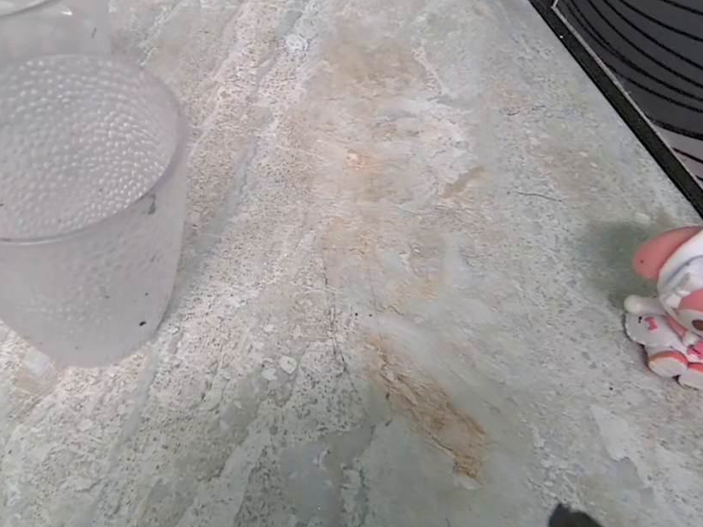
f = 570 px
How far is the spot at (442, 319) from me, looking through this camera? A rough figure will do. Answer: ~9 in
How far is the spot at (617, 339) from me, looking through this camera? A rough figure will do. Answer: ~9 in
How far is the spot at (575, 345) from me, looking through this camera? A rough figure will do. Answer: ~9 in
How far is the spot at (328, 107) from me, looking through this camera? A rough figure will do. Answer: ~12 in
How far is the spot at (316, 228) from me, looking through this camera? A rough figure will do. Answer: ~10 in
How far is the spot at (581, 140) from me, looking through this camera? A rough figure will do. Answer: ~12 in
